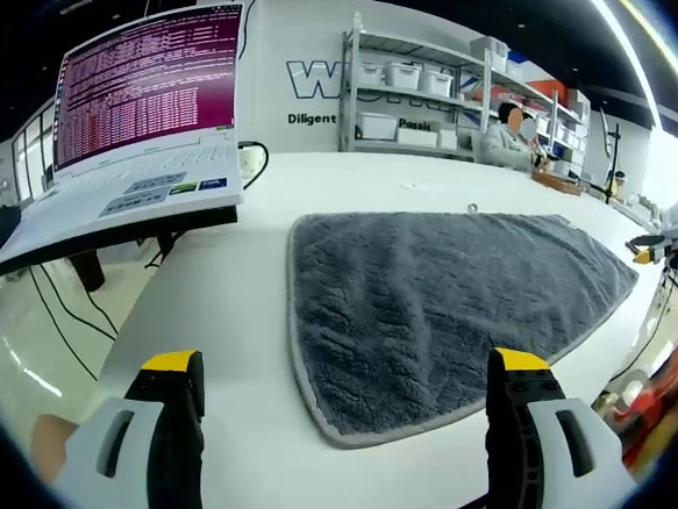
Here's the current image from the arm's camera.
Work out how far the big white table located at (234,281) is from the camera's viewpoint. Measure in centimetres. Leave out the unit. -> 24.3
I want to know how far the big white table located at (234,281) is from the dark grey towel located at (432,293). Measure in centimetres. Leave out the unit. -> 20.3
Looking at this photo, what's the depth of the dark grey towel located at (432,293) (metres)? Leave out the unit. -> 0.228
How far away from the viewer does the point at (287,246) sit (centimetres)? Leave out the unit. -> 30.9
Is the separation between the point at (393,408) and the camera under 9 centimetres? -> no
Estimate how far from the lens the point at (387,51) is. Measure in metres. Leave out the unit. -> 2.044
